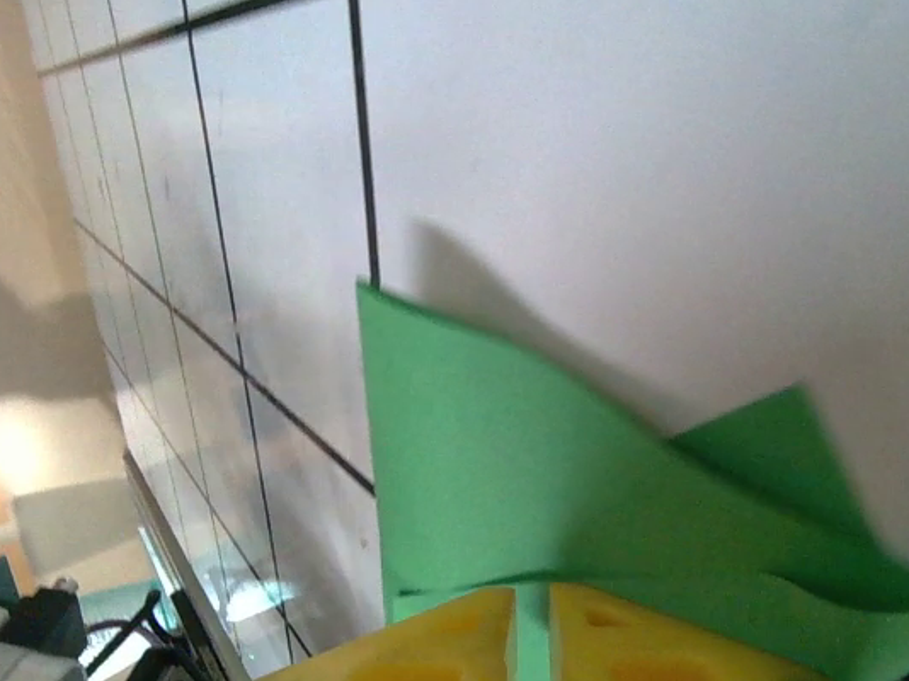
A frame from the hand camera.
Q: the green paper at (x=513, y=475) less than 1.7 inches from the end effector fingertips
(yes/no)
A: Yes.
